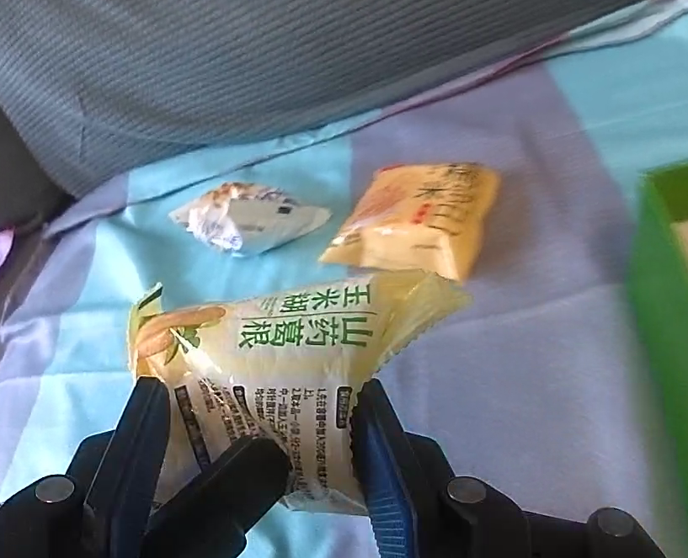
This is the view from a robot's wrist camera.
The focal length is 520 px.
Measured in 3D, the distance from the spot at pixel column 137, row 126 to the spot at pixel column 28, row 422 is 27 cm.
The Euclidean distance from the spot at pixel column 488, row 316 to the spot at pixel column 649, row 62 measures 25 cm.
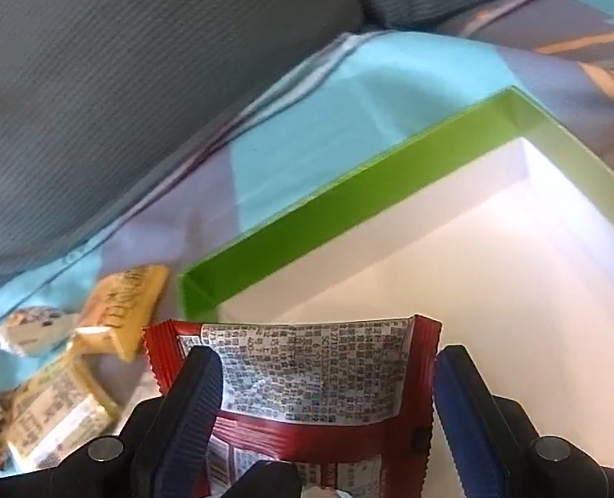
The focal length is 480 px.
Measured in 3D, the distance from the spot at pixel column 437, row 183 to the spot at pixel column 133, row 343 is 23 cm.
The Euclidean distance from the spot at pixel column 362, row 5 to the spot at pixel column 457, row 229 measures 29 cm.
